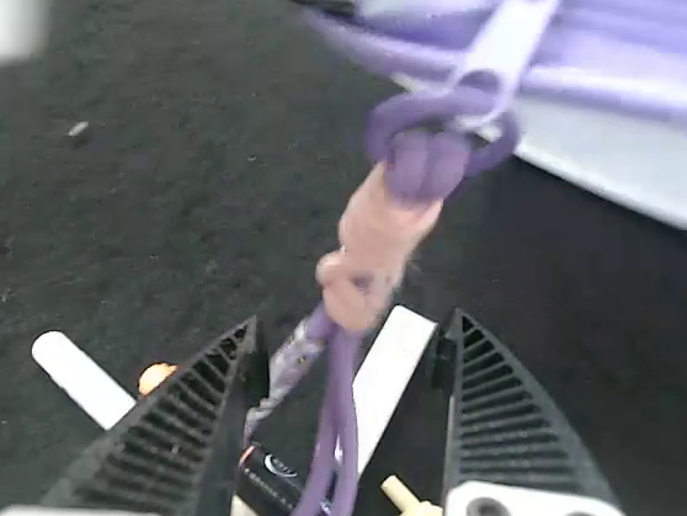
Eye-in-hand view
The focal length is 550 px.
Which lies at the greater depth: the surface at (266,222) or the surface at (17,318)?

the surface at (266,222)

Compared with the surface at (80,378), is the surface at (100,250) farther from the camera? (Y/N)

Y

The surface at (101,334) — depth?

222 millimeters

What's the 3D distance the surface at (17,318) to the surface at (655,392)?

259 millimeters

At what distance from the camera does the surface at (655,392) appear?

219 millimeters

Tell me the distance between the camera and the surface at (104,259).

250 millimeters

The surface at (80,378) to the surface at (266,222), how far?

106 millimeters

